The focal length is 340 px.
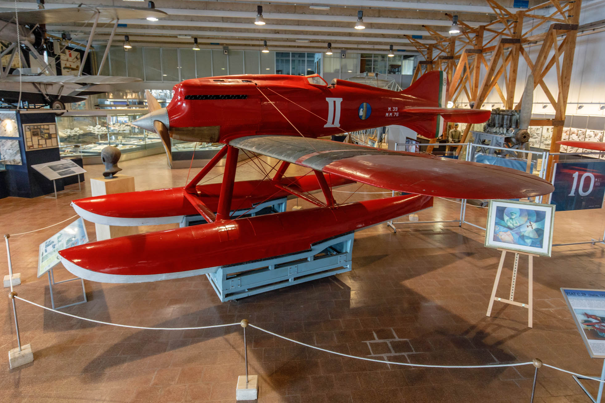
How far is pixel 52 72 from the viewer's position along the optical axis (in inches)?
472

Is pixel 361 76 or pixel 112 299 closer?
pixel 112 299

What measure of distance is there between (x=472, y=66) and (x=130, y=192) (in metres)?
17.4

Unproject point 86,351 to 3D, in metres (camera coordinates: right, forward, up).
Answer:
(-2.25, 3.61, -1.57)

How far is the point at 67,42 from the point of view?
15026mm

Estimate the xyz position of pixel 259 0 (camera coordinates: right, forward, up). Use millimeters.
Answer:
(-1319, 10654, 6189)

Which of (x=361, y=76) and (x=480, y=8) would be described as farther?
(x=361, y=76)

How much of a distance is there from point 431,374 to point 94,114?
14.0 m

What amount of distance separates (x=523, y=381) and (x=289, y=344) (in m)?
2.31

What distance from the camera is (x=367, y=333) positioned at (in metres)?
3.95

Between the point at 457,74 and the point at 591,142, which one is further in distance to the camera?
the point at 457,74

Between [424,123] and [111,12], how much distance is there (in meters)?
9.08

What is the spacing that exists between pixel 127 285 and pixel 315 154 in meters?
3.46

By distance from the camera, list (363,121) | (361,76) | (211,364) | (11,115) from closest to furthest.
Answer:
(211,364) < (363,121) < (11,115) < (361,76)

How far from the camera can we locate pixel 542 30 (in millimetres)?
14545

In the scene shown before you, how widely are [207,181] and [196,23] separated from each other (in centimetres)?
807

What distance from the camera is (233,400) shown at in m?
3.02

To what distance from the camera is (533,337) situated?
12.9 ft

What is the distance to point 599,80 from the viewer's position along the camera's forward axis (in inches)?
487

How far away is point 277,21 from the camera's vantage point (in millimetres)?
14919

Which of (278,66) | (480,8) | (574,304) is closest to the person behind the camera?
(574,304)

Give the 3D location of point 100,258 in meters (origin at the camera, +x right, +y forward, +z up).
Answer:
(-2.26, 3.87, -0.64)

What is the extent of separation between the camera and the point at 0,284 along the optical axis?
4.92 metres
